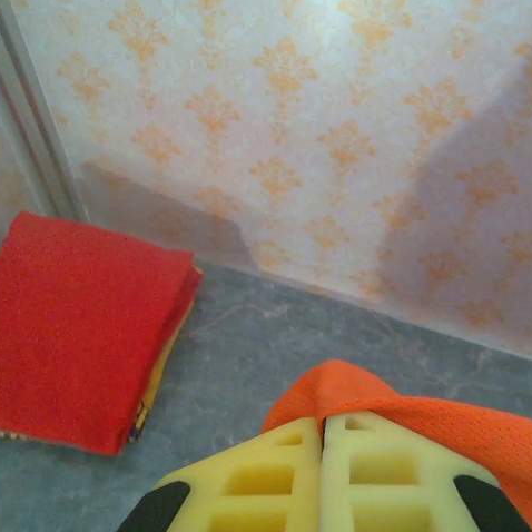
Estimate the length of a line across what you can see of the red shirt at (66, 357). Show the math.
True size ≈ 21.8 cm
Opposite edges: (45, 440), (100, 229)
Apparent size = √((100 − 45)² + (440 − 229)²) = 218 px
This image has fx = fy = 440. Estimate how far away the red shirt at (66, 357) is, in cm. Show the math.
Distance from the camera = focal length × true size / apparent size = 440 × 21.8 / 218 = 44.0 cm
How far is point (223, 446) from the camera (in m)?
0.448
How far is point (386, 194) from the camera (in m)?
0.465
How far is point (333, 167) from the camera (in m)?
0.459
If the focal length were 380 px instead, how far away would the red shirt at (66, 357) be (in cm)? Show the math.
Distance from the camera = focal length × true size / apparent size = 380 × 21.8 / 218 = 38.0 cm
